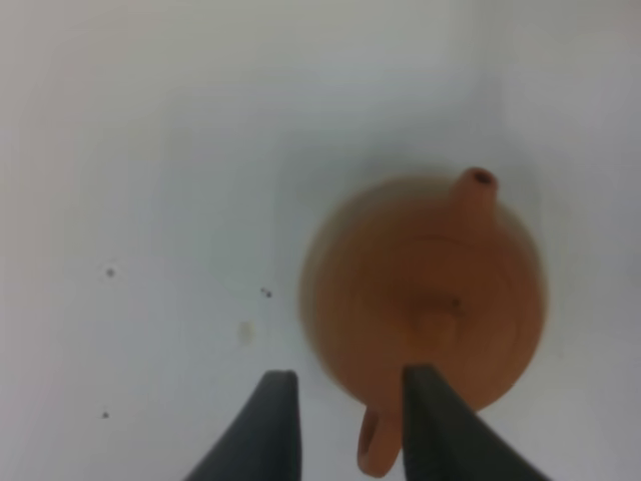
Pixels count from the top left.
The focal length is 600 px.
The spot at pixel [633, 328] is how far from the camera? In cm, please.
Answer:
About 25.4 cm
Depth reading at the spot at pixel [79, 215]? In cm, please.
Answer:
About 27.8 cm
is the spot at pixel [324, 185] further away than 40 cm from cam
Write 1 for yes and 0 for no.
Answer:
0
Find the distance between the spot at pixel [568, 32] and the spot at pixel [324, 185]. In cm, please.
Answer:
About 12.0 cm
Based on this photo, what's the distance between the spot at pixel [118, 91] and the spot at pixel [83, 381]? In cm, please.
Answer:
About 13.3 cm
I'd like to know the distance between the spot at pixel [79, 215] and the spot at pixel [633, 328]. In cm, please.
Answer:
About 24.7 cm
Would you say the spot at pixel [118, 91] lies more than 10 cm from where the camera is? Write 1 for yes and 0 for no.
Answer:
1
